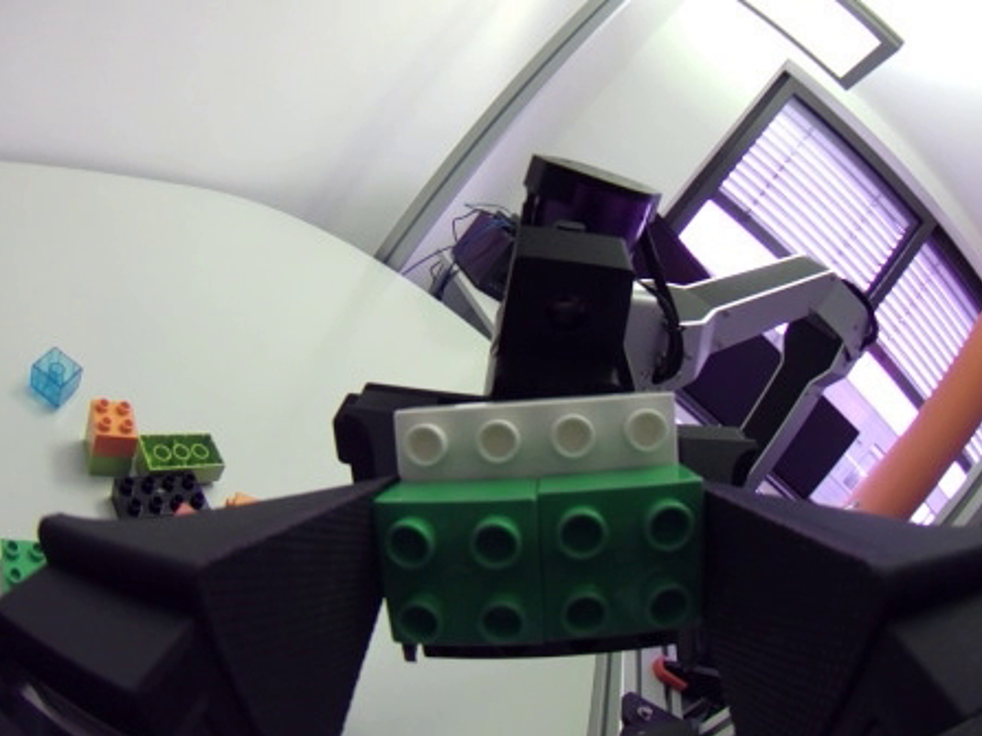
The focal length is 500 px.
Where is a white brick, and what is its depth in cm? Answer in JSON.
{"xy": [543, 436], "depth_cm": 11.4}
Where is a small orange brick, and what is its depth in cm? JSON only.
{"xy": [117, 422], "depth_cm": 22.6}
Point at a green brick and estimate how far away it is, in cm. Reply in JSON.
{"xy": [552, 548], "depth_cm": 9.7}
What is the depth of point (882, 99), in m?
1.746
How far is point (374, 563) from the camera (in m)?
0.096
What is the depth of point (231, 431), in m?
0.354
